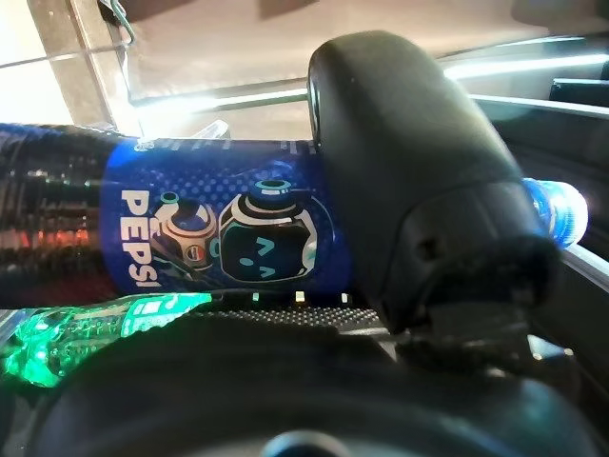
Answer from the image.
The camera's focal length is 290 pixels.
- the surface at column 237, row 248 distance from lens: 9 cm
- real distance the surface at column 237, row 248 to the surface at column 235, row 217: 1 cm
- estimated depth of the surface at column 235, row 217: 9 cm
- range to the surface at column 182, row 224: 9 cm
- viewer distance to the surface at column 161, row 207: 9 cm
